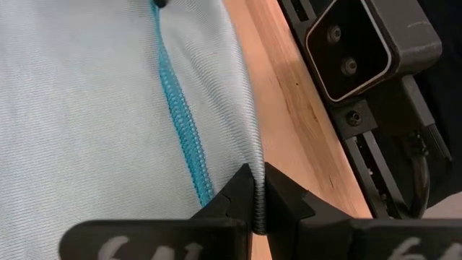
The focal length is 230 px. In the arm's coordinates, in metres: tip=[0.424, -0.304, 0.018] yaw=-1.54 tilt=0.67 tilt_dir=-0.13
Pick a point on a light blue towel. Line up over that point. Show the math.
Light blue towel: at (94, 108)
Where the gripper would land: (248, 177)
Error right in the picture: about -0.083 m
Error up in the picture: about 0.035 m
Picture right, in the arm's axes = (cos(yaw), sin(yaw)) = (cos(-1.54), sin(-1.54)) = (0.031, -1.000)
Picture up, in the arm's axes = (-sin(yaw), cos(yaw)) = (1.000, 0.031)
Move = error right * picture right + error up * picture up = -0.083 * (0.031, -1.000) + 0.035 * (1.000, 0.031) = (0.032, 0.084) m
Goal = tip + move = (0.424, -0.304) + (0.032, 0.084) = (0.456, -0.220) m
Length of the move = sqrt(0.032^2 + 0.084^2) = 0.090 m
Already lined up (within 0.02 m)? 0.090 >= 0.02, so no
